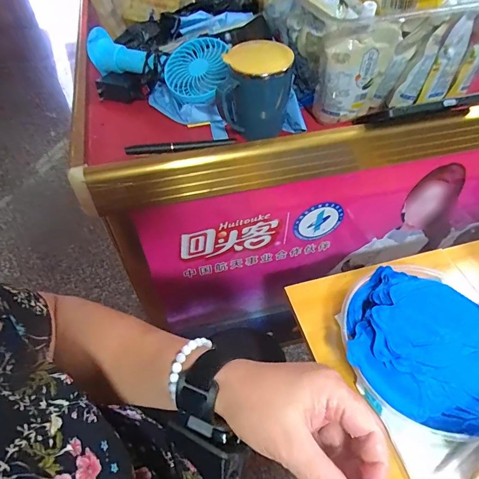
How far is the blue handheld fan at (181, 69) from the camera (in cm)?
52.3
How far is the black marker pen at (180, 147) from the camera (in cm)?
46.4
